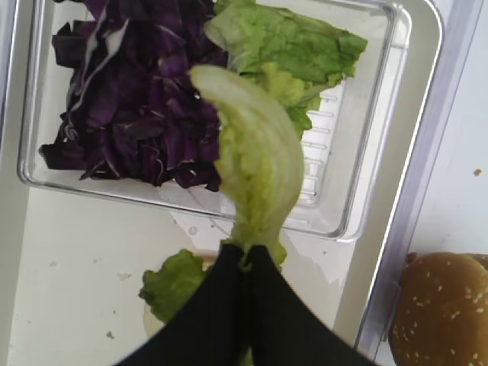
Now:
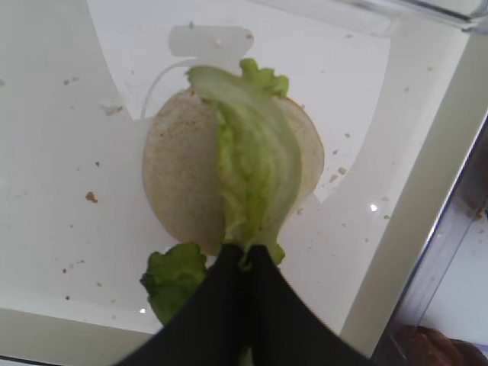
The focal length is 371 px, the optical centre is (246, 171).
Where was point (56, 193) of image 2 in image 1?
[86, 335]
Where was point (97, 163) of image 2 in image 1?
[114, 313]
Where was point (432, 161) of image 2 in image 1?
[349, 302]
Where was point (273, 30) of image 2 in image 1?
[227, 221]
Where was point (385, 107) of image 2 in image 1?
[311, 265]
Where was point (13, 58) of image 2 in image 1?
[62, 250]
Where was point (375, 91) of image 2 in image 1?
[302, 254]
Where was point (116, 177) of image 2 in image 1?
[126, 322]
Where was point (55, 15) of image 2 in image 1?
[89, 223]
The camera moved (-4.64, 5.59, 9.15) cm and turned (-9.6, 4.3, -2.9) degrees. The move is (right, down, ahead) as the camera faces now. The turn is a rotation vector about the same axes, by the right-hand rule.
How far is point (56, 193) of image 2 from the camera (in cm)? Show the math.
Same point in image 1: (86, 335)
Lens distortion: small
With the camera's turn undone = (86, 335) rotated by (9.6, -4.3, 2.9) degrees = (55, 261)
Shift in y = 261 - 193 = 68 px
Pixels from centre = 261 - 171 = 90 px
Depth = (focal length * move down - pixels from centre * move ahead) / shift = (371 * 5.59 - 90 * 9.15) / 68 = (2073.89 - 823.5) / 68 = 1250.39 / 68 = 18.4 cm
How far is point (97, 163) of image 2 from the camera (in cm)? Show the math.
Same point in image 1: (114, 313)
Lens distortion: small
With the camera's turn undone = (114, 313) rotated by (9.6, -4.3, 2.9) degrees = (83, 241)
Shift in y = 241 - 163 = 78 px
Pixels from centre = 241 - 171 = 70 px
Depth = (focal length * move down - pixels from centre * move ahead) / shift = (371 * 5.59 - 70 * 9.15) / 78 = (2073.89 - 640.5) / 78 = 1433.39 / 78 = 18.4 cm
